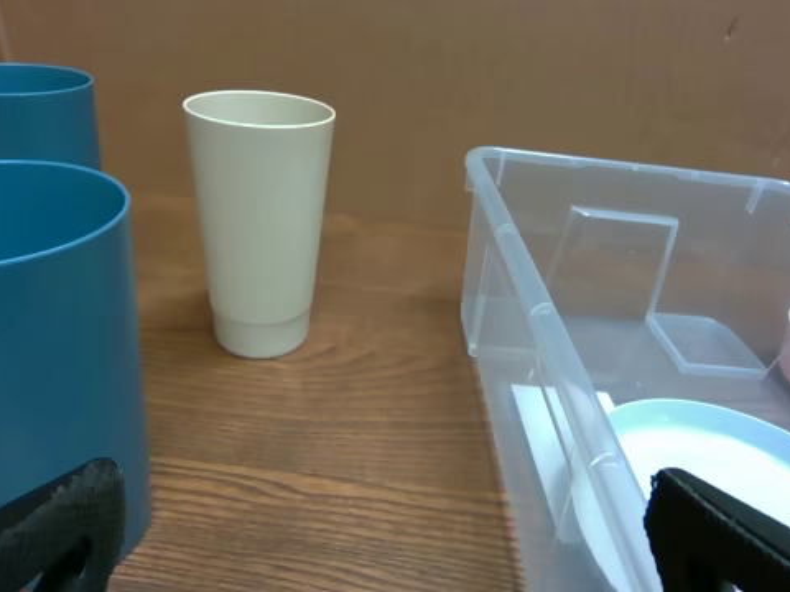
(1) Splitting the photo into two halves along a vertical line through the gripper, is the blue cup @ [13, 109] missing from the right or left part?
a) right
b) left
Solution: a)
(2) To look directly at the blue cup, should a person facing the camera head-on turn left or right?
a) left
b) right
Solution: b)
